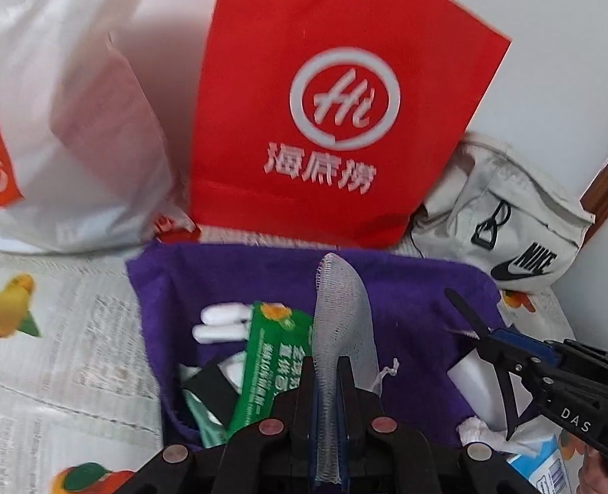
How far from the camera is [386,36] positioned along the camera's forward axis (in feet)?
0.591

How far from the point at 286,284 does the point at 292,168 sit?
0.100 m

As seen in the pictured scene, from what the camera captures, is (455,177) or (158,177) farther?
(455,177)

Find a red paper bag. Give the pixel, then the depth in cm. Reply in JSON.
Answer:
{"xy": [339, 106], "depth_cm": 22.1}

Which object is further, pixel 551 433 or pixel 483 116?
pixel 483 116

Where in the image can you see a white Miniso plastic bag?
[44,131]

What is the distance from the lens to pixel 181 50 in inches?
10.02

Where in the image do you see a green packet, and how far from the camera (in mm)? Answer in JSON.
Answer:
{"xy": [269, 356], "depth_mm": 186}

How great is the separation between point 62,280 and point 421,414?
33.0 cm

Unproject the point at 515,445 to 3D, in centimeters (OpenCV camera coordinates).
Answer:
(15.6, 14.1, 14.9)

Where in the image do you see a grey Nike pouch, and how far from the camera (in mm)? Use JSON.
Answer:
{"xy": [504, 221], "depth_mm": 307}

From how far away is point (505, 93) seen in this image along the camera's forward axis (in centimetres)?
32.2

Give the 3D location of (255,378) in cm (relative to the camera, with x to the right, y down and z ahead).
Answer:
(-3.0, 7.9, 17.2)

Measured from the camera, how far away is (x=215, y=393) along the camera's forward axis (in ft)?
0.528

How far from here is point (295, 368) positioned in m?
0.185

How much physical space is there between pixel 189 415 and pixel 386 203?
0.809ft

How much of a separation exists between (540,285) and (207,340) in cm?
47.9

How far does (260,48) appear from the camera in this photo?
7.32 inches

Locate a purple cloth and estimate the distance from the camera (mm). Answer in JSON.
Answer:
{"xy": [409, 301], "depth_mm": 299}

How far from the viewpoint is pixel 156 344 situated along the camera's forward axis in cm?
16.9

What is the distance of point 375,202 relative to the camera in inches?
11.34

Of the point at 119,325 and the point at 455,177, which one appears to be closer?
the point at 119,325

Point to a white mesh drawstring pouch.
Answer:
[341,321]
